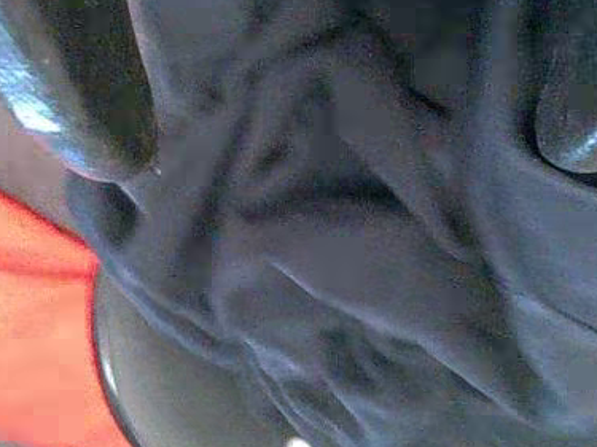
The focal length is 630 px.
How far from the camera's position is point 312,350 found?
0.741 feet

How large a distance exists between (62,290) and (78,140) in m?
0.59

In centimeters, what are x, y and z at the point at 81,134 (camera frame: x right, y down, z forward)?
(-2.7, -1.1, 7.9)

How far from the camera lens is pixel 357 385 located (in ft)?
0.77

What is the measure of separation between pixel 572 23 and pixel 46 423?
2.598 ft

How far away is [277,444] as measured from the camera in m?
0.35

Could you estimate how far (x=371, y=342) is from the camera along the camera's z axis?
0.724 feet

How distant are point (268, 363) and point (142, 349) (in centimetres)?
12.2

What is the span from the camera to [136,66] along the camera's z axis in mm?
93

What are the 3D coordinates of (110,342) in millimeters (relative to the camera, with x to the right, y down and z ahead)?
(-103, 65, 352)

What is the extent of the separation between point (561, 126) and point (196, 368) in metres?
0.28

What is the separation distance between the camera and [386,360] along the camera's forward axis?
0.23 meters

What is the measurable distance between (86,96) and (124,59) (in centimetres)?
1.5

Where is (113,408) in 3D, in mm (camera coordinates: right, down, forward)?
(-102, 102, 356)

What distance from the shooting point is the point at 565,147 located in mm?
94

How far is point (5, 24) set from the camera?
0.06 m

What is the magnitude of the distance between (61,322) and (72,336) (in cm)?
2.0

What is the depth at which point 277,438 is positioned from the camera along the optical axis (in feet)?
1.15
